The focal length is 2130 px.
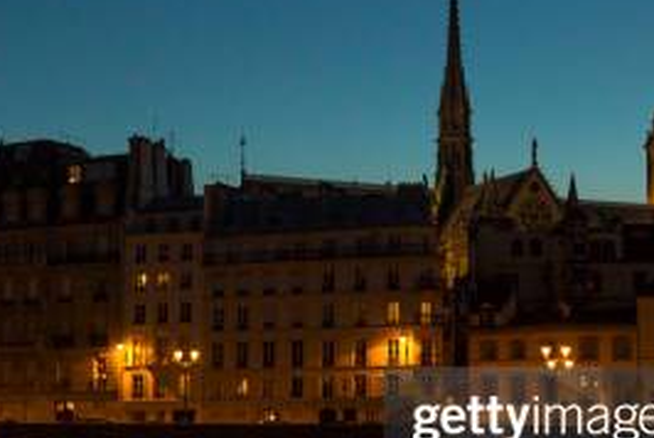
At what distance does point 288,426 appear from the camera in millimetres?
63925

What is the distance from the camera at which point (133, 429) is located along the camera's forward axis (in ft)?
213

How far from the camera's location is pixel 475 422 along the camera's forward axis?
2633 inches

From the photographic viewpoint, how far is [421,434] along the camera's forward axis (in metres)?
63.5
